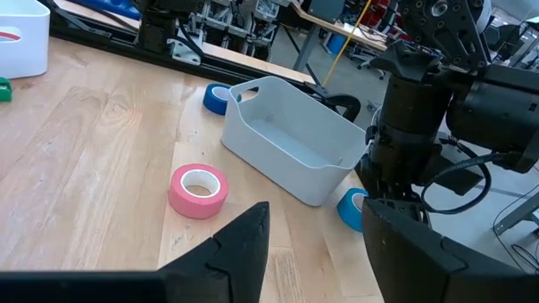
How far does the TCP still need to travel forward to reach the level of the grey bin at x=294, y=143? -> approx. 384mm
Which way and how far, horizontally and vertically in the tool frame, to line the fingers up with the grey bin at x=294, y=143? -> 2mm to the right / 89mm down
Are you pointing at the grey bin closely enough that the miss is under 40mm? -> no
